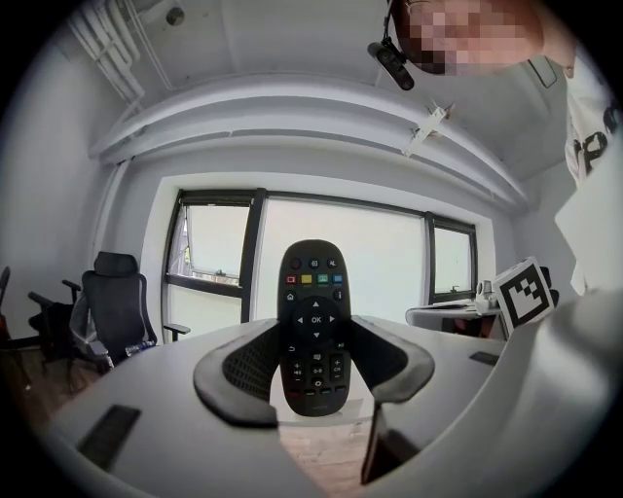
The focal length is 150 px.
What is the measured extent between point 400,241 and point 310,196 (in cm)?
96.4

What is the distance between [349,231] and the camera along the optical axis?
50.83 inches

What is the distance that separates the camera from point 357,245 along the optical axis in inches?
50.26

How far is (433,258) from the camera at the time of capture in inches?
48.32

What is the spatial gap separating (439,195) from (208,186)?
6.850 feet

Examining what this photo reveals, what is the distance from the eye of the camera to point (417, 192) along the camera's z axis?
100.6 centimetres

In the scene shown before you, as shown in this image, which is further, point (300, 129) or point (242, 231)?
point (242, 231)

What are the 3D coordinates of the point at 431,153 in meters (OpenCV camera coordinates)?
(0.854, -0.681, 0.772)

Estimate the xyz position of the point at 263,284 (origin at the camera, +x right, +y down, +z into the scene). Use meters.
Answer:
(-0.413, 0.308, 1.178)

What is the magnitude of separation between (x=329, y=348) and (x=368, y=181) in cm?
112.3

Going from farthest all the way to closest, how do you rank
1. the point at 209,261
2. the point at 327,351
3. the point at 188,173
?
1. the point at 209,261
2. the point at 188,173
3. the point at 327,351

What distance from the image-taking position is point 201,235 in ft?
4.176

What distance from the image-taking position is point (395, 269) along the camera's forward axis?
1269mm

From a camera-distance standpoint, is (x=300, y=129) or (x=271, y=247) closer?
(x=300, y=129)

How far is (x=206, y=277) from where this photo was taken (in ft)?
4.040

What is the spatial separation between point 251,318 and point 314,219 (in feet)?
3.269

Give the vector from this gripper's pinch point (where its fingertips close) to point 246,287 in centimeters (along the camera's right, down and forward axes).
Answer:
(-52.3, 25.8, 96.6)

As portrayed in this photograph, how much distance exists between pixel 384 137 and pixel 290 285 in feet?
3.608

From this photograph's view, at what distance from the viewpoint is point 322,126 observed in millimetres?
749

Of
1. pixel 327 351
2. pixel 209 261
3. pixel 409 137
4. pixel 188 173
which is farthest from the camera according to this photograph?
pixel 209 261

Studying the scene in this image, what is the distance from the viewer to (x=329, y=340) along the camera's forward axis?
98mm

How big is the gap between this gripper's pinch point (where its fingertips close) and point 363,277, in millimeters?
1231

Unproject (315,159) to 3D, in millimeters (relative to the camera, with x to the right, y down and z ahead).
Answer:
(24, -655, 985)

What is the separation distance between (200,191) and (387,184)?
1695mm

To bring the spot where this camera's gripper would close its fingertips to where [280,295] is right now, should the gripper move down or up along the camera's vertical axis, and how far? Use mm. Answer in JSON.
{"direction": "up", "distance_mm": 19}

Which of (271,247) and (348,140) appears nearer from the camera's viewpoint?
(348,140)

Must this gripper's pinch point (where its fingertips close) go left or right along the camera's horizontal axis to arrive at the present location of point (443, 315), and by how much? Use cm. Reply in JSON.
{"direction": "right", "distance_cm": 15.5}
